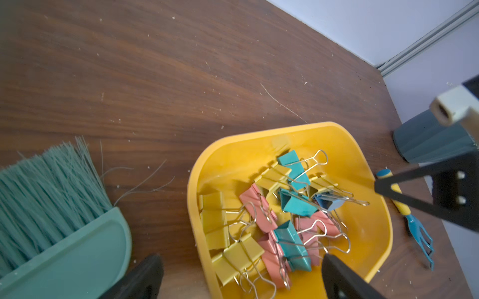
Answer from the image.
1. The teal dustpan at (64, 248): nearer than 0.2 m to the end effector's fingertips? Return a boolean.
True
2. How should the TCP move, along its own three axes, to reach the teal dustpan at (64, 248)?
0.129 m to the left; 0.020 m down; 0.020 m forward
